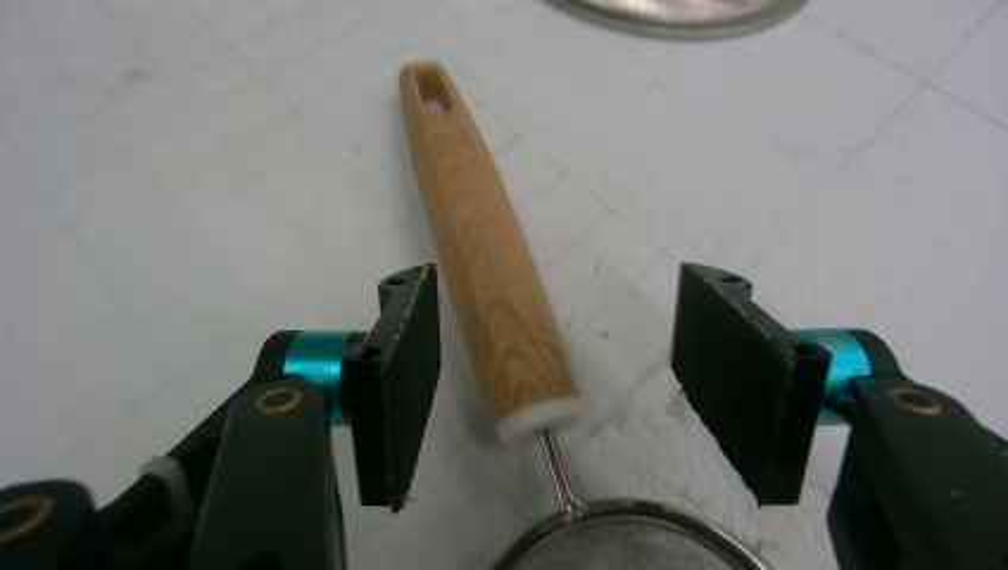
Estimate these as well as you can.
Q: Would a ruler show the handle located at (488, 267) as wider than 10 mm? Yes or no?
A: Yes.
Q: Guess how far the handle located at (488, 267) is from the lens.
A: ~0.124 m.
